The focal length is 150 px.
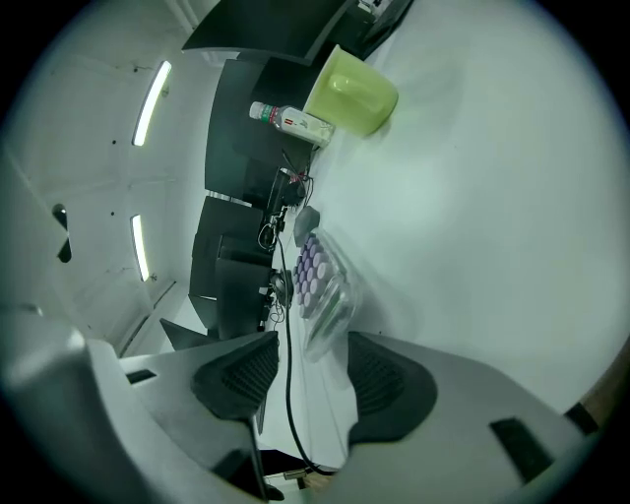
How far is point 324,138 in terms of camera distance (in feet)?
0.980

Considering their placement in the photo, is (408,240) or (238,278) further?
(238,278)

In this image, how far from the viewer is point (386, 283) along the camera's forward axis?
4.20 inches

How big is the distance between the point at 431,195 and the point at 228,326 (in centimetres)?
92.8

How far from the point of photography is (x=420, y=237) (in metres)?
0.087

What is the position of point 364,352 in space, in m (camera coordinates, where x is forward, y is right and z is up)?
(0.072, 0.027, -0.052)

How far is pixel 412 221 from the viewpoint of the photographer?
94mm

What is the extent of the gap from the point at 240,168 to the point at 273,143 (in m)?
0.322

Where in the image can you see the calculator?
(320, 281)

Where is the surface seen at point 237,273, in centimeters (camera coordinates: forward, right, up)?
(58.7, -33.0, -6.0)

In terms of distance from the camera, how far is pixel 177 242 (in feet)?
7.711

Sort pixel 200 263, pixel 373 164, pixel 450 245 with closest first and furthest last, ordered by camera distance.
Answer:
pixel 450 245
pixel 373 164
pixel 200 263

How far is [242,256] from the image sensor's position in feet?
1.893

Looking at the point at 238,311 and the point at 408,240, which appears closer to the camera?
the point at 408,240

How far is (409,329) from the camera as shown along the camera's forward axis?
7.9 centimetres

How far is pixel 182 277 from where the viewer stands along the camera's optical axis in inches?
104.58

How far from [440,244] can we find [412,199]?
0.144 feet

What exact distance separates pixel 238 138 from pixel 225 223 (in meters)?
0.460
